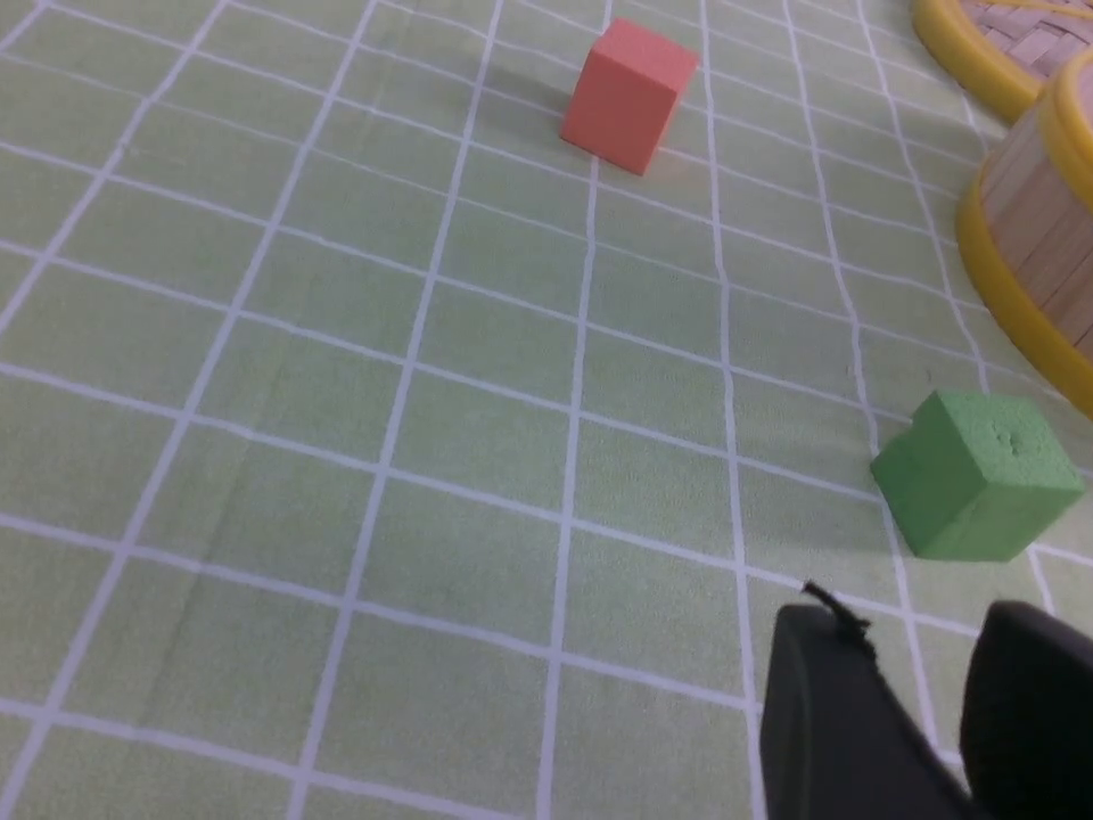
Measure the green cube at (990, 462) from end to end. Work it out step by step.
Actual span ~ 4.9 cm
Edge pixels: (897, 525), (1048, 425)
Span in the image = sqrt((1048 - 897)**2 + (525 - 425)**2) = 181 px
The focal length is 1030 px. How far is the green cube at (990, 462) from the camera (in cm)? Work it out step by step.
Depth = focal length * actual span / span in the image = 1030 * 4.9 / 181 = 27.9 cm
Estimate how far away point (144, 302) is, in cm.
26.5
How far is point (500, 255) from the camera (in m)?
0.324
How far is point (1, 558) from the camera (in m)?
0.207
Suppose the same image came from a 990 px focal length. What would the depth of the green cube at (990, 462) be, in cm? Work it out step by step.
Depth = focal length * actual span / span in the image = 990 * 4.9 / 181 = 26.8 cm
